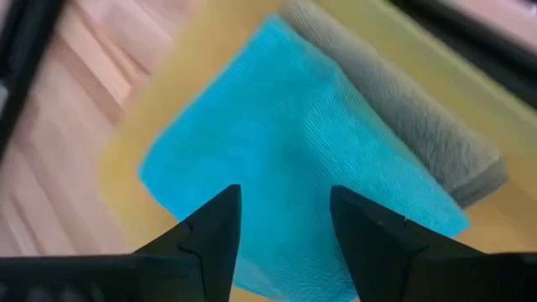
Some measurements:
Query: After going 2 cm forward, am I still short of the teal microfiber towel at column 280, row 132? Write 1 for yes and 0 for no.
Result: 1
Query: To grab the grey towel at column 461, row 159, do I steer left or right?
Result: The answer is right.
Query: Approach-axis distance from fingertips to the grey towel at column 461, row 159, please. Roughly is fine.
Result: Still 2 cm.
